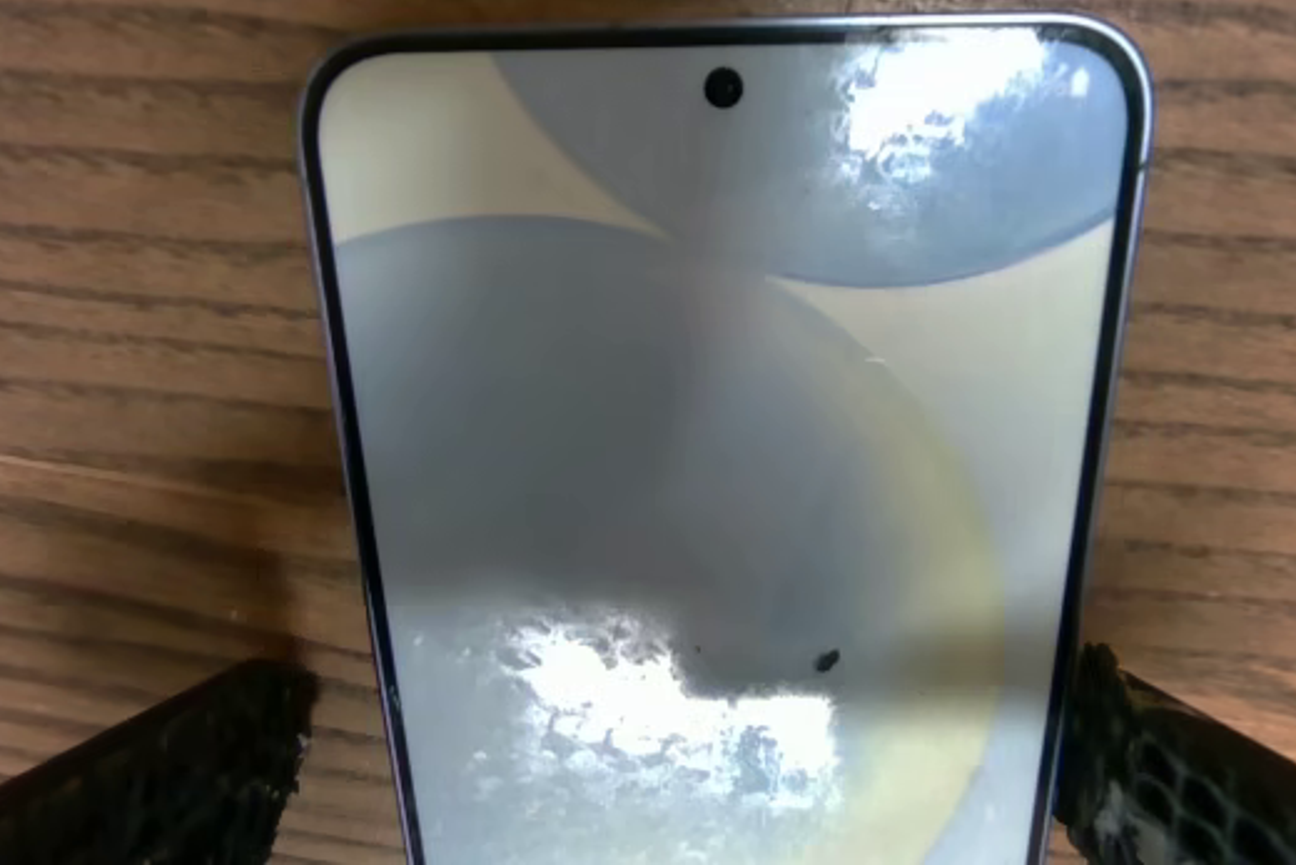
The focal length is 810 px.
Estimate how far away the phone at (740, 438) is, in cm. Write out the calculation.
Real span ≈ 7.4 cm
Edge pixels: (342, 438), (1105, 438)
Apparent span = 1105 - 342 = 763 px
Depth = focal length × real span / apparent span = 810 × 7.4 / 763 = 7.9 cm
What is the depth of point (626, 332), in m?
0.07
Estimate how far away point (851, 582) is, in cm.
8.4
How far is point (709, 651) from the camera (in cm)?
8.7
